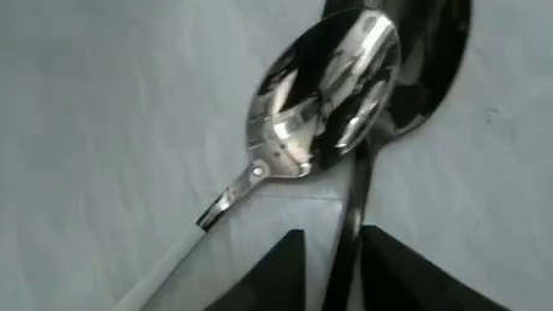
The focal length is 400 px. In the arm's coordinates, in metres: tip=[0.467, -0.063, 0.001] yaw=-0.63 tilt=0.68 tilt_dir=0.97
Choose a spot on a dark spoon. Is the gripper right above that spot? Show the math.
Dark spoon: at (410, 32)
Where the gripper would land: (331, 247)
Offset right in the picture: about 0.020 m
Offset up in the picture: about 0.052 m
Picture right, in the arm's axes = (cos(yaw), sin(yaw)) = (cos(-0.63), sin(-0.63)) = (0.808, -0.589)
Picture up, in the arm's axes = (-sin(yaw), cos(yaw)) = (0.589, 0.808)
Move = offset right * picture right + offset up * picture up = 0.020 * (0.808, -0.589) + 0.052 * (0.589, 0.808) = (0.047, 0.030) m
Goal = tip + move = (0.467, -0.063) + (0.047, 0.030) = (0.514, -0.033) m
Distance to move = sqrt(0.047^2 + 0.030^2) = 0.056 m
Lined up (within 0.02 m)? 0.056 >= 0.02, so no
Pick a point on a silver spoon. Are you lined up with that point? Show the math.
Silver spoon: at (324, 81)
Where the gripper would land: (331, 247)
Offset right in the picture: about -0.002 m
Offset up in the picture: about 0.038 m
Picture right, in the arm's axes = (cos(yaw), sin(yaw)) = (cos(-0.63), sin(-0.63)) = (0.808, -0.589)
Picture up, in the arm's axes = (-sin(yaw), cos(yaw)) = (0.589, 0.808)
Move = offset right * picture right + offset up * picture up = -0.002 * (0.808, -0.589) + 0.038 * (0.589, 0.808) = (0.021, 0.032) m
Goal = tip + move = (0.467, -0.063) + (0.021, 0.032) = (0.488, -0.031) m
Distance to move = sqrt(0.021^2 + 0.032^2) = 0.038 m
Lined up (within 0.02 m)? 0.038 >= 0.02, so no
